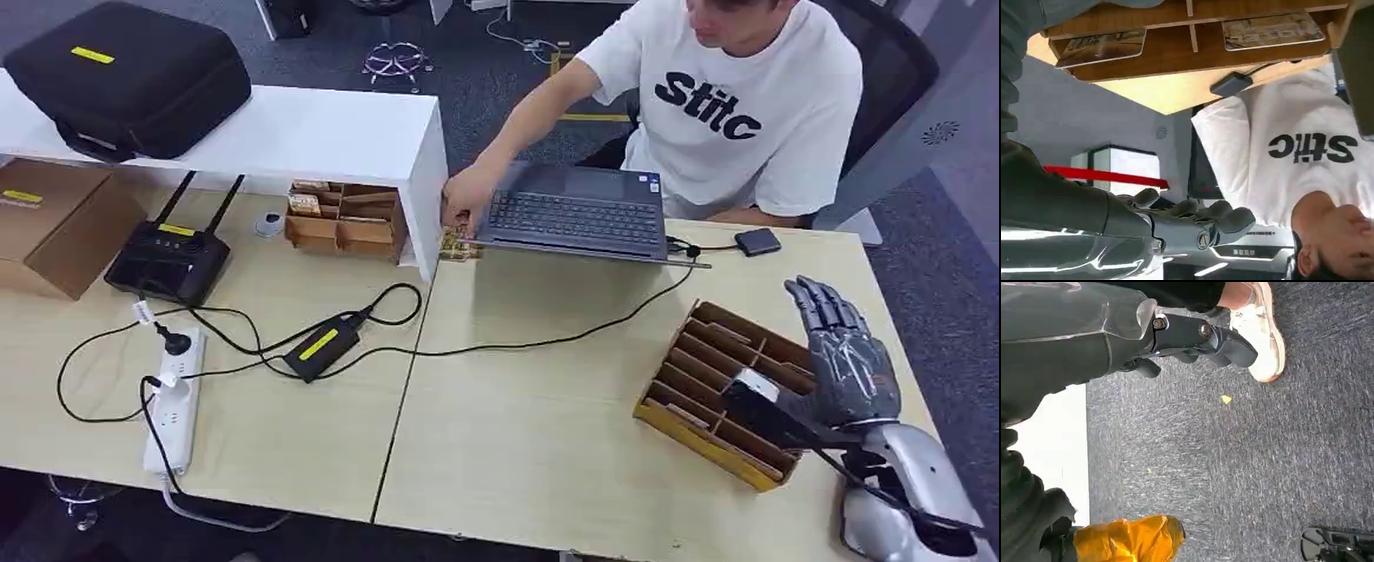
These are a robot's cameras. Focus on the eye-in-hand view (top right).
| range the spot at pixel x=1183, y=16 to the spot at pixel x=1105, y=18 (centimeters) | 5.1 |
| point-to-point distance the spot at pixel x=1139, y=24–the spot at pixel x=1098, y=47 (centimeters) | 3.0 |
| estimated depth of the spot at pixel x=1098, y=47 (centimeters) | 16.0 |
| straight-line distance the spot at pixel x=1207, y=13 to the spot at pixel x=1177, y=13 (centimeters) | 1.9 |
